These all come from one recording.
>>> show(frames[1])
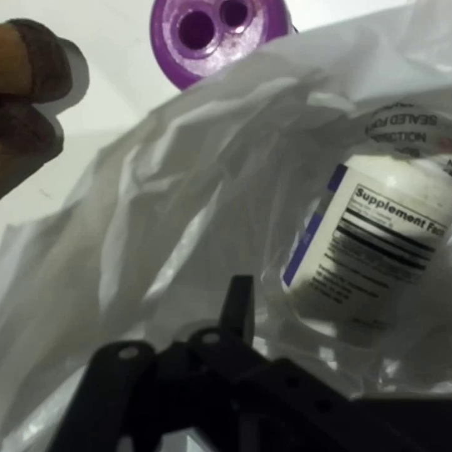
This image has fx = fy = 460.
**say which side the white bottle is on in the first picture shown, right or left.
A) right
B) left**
A) right

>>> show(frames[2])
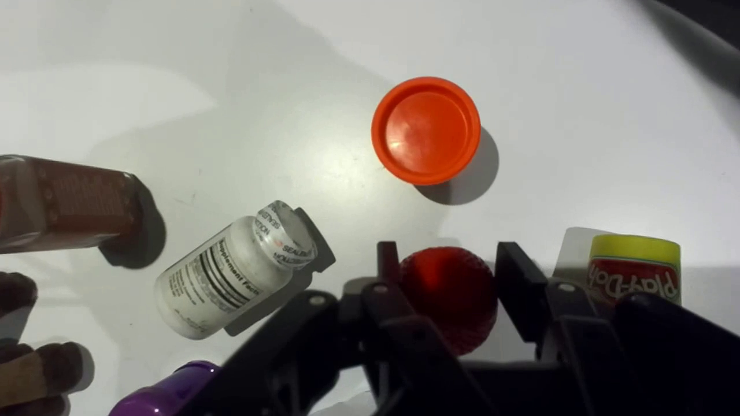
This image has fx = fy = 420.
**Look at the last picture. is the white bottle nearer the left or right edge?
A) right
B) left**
B) left

